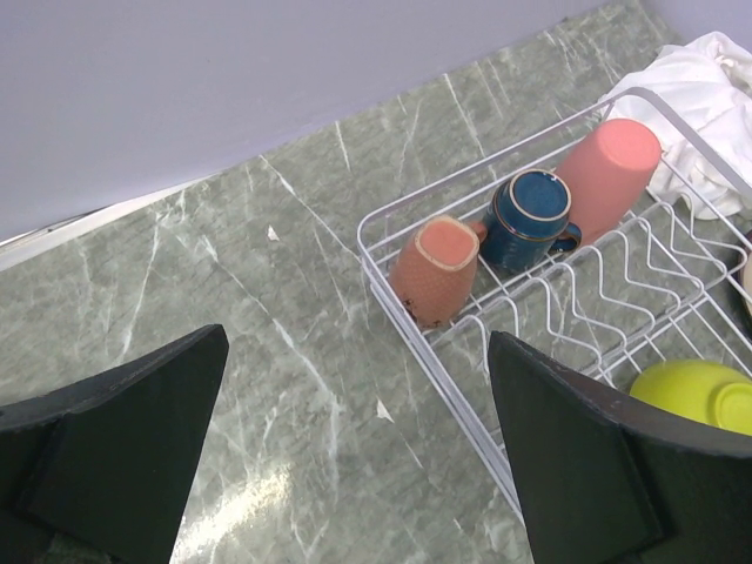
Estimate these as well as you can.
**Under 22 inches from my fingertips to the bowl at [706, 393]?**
Yes

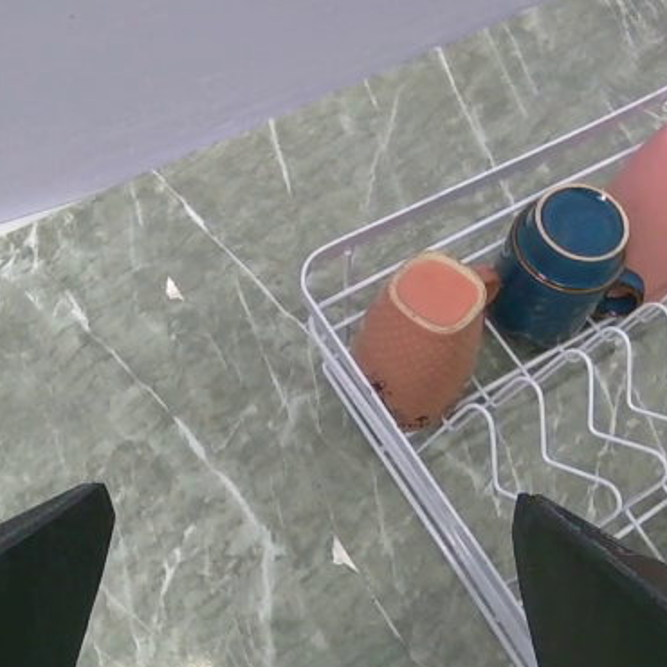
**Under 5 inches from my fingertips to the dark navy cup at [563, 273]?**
No

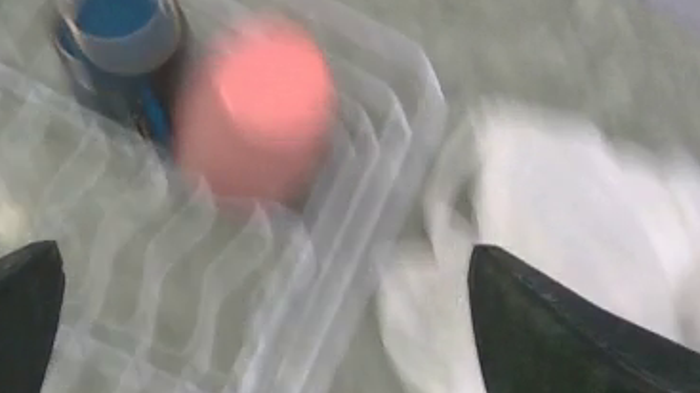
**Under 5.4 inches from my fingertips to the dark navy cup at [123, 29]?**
No

